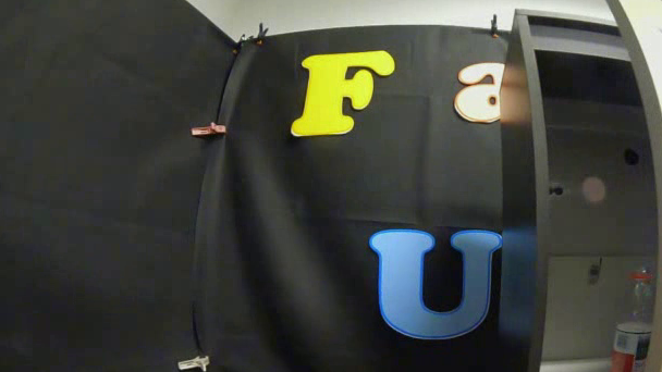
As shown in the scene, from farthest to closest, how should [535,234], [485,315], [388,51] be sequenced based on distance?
[388,51]
[485,315]
[535,234]

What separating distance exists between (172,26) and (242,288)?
80.7 cm

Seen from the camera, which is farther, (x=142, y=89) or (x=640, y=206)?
(x=142, y=89)

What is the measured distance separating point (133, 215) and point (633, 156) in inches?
41.19

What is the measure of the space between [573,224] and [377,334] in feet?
1.686

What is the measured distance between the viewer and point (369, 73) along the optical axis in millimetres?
909

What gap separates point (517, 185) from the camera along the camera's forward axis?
421 millimetres

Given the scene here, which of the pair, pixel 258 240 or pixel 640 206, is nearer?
pixel 640 206

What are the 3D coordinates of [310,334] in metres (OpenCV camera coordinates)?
(-0.064, 0.405, 0.781)

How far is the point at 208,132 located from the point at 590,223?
0.933 metres

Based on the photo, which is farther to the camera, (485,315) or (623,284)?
(485,315)

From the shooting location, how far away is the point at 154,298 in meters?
0.689

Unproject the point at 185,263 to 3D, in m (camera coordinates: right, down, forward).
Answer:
(-0.376, 0.202, 0.808)

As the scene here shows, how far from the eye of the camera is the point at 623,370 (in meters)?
0.275

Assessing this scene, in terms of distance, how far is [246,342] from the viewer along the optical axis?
0.816 meters

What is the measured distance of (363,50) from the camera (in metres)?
0.941

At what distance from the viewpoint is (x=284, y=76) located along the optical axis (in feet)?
3.196

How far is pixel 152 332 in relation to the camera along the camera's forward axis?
657 mm

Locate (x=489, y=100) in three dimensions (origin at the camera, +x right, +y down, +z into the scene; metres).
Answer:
(0.390, -0.265, 0.809)

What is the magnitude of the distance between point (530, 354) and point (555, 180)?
1.336 ft

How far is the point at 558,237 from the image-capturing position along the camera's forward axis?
0.517 m

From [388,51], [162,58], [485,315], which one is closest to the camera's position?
[485,315]

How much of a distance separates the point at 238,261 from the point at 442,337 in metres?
0.547
